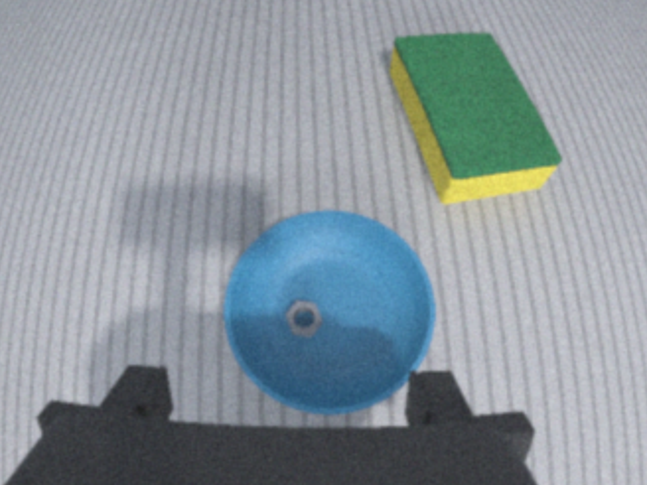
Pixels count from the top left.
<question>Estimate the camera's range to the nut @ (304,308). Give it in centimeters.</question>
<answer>22.1 centimeters</answer>
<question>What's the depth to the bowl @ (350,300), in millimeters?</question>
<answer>228 millimeters</answer>
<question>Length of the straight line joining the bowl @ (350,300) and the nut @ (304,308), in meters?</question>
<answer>0.025 meters</answer>
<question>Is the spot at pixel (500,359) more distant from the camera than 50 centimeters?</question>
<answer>No</answer>
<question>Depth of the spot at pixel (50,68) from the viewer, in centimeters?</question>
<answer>31.4 centimeters</answer>
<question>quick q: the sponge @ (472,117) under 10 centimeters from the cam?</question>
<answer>No</answer>
